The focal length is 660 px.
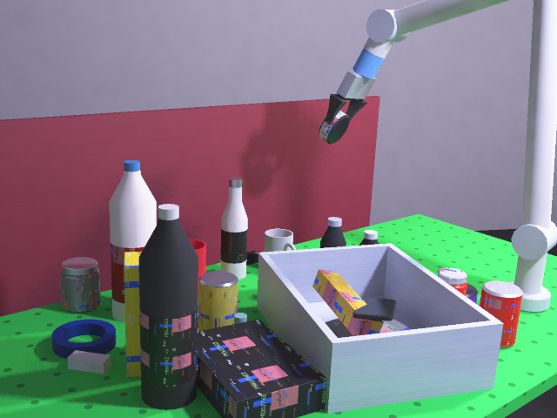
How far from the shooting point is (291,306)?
1.173 m

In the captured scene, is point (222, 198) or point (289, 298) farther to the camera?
point (222, 198)

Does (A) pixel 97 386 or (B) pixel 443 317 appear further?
(B) pixel 443 317

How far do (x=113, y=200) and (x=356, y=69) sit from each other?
687 millimetres

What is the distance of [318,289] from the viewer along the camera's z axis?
51.06 inches

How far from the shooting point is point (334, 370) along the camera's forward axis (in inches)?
39.65

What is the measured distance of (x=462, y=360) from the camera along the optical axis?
107.9 centimetres

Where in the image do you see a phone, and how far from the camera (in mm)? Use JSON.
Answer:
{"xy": [376, 309], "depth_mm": 1174}

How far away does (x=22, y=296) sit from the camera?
1.539 m

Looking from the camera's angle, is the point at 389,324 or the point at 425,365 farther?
the point at 389,324

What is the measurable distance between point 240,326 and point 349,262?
1.106ft

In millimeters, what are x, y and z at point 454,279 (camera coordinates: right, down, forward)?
(339, 135, 1279)

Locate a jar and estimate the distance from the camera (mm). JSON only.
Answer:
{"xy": [80, 285], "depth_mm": 1303}

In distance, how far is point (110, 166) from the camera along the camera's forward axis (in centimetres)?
160.6

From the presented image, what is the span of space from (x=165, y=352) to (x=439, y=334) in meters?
0.427

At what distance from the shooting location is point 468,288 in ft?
4.725

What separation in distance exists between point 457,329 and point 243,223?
0.590 metres

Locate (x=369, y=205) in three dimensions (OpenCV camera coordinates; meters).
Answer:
(0.311, -0.010, 2.270)

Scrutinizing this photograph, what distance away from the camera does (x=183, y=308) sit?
979 millimetres

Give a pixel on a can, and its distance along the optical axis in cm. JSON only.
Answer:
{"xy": [334, 128], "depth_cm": 163.6}
